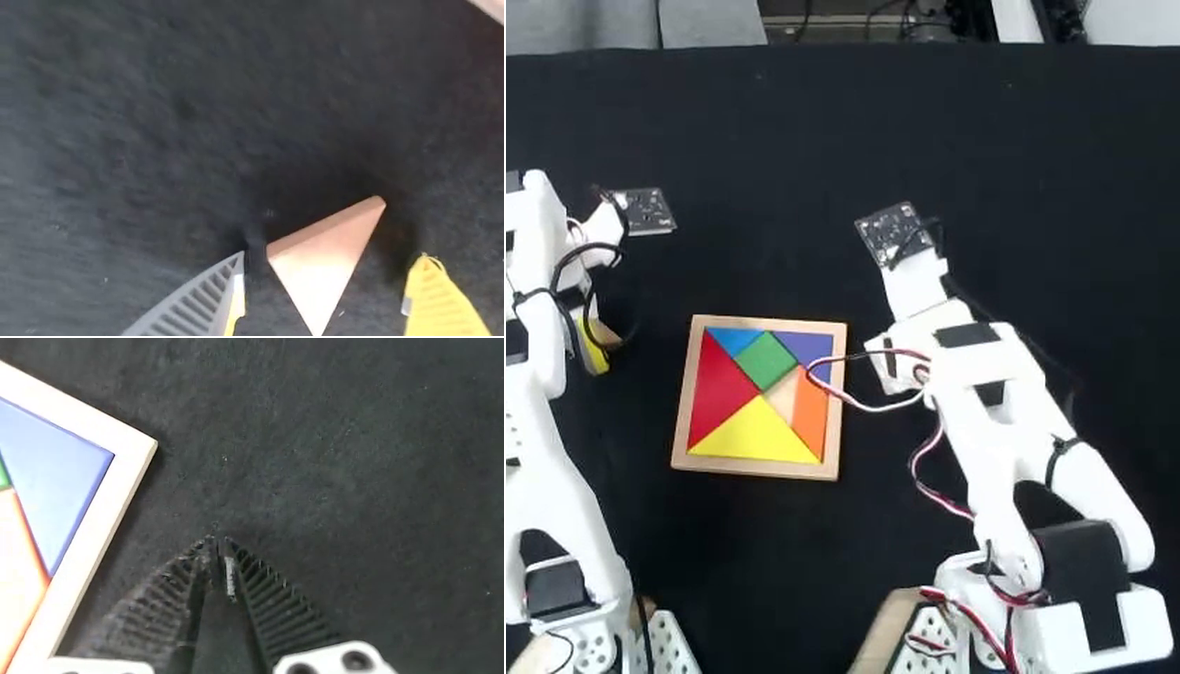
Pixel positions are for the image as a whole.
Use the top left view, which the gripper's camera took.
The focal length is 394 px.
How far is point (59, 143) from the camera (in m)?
0.097
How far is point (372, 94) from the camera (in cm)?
9.4
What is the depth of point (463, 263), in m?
0.116
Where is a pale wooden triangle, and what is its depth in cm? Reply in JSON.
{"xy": [323, 258], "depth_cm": 11.3}
